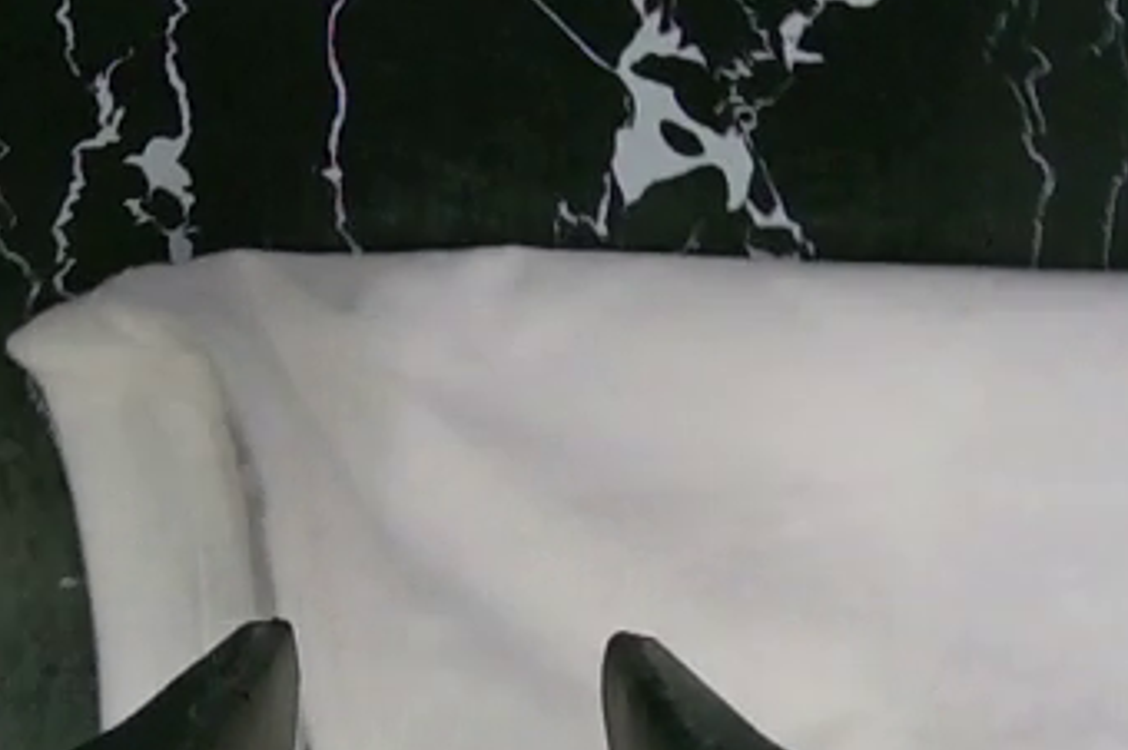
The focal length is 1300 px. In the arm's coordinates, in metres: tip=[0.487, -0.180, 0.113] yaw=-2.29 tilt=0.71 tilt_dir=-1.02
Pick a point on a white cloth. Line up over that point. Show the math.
White cloth: at (1113, 572)
Spot straight below the gripper: (334, 518)
Gap right in the image: about 0.165 m
Gap up in the image: about -0.017 m
Image right, in the arm's axes = (cos(yaw), sin(yaw)) = (cos(-2.29), sin(-2.29)) = (-0.659, -0.752)
Image up, in the arm's axes = (-sin(yaw), cos(yaw)) = (0.752, -0.659)
Move = gap right * image right + gap up * image up = 0.165 * (-0.659, -0.752) + (-0.017) * (0.752, -0.659) = (-0.122, -0.113) m
New position = tip + move = (0.487, -0.180) + (-0.122, -0.113) = (0.365, -0.293) m
Distance to move = sqrt((-0.122)^2 + (-0.113)^2) = 0.166 m
Lined up already (within 0.02 m)? 0.166 >= 0.02, so no
